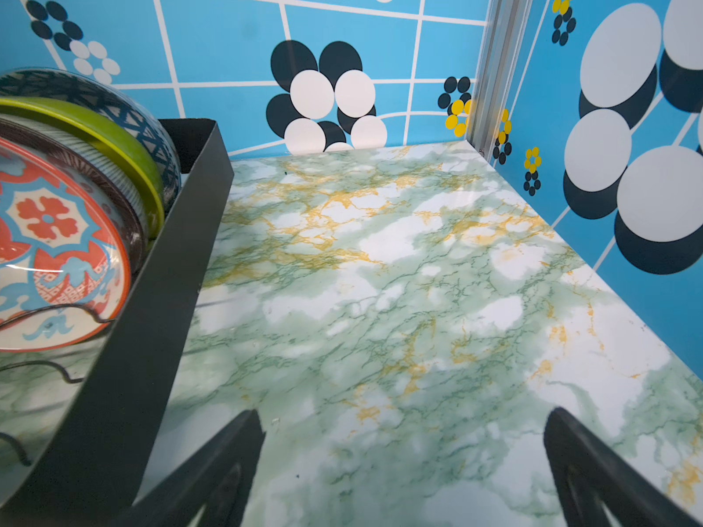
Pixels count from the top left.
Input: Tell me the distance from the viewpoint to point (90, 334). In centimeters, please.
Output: 21.0 centimeters.
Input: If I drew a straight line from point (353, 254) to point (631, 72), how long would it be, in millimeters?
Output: 296 millimeters.
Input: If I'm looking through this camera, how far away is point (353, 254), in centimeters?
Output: 27.2 centimeters.
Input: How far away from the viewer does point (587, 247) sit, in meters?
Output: 0.302 meters.
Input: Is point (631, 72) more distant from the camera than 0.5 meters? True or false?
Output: False.
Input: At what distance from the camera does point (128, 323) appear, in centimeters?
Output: 14.4 centimeters.
